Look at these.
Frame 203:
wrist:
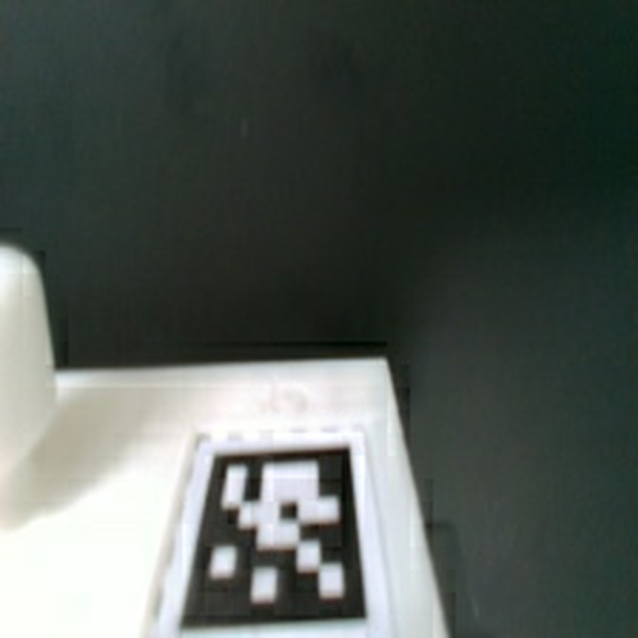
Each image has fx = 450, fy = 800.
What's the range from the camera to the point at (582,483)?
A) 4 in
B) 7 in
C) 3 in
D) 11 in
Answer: A
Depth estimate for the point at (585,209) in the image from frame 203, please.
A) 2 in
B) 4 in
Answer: B
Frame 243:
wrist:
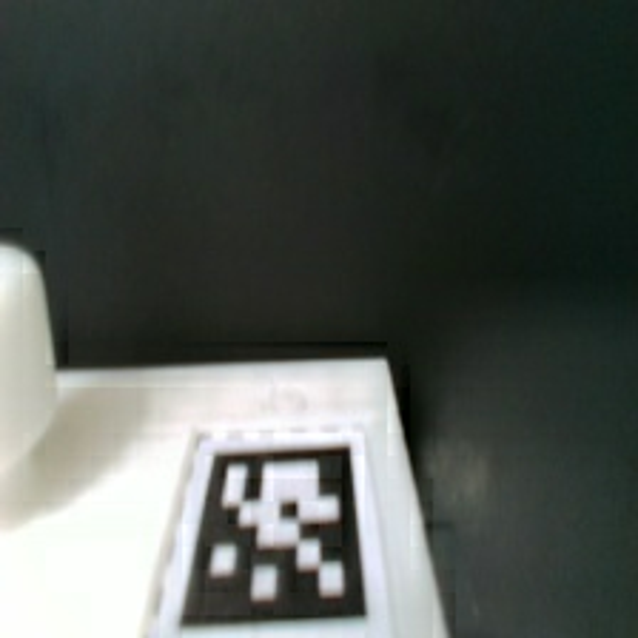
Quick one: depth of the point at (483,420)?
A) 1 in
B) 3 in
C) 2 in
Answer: B
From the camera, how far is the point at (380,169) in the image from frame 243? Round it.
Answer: 3 in
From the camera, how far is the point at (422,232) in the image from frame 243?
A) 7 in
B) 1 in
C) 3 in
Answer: C
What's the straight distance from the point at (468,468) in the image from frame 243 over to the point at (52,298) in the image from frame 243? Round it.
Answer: 3 in
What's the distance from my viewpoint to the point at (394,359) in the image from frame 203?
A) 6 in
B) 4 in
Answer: B
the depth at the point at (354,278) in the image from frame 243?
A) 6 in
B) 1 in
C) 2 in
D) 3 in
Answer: D
